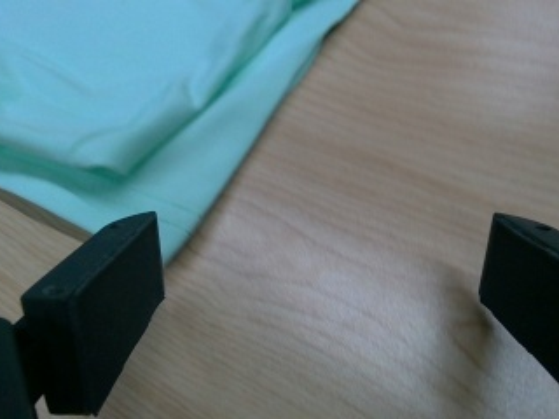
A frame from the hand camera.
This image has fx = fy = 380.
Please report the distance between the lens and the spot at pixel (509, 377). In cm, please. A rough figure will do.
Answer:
Approx. 9 cm
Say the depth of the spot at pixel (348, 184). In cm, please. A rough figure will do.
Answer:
Approx. 12 cm
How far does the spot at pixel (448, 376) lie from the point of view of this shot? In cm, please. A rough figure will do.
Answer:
Approx. 9 cm
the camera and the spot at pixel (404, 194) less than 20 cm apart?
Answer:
Yes
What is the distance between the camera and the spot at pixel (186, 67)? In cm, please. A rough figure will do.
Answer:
Approx. 15 cm
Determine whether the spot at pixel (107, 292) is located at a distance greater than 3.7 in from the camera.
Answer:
No
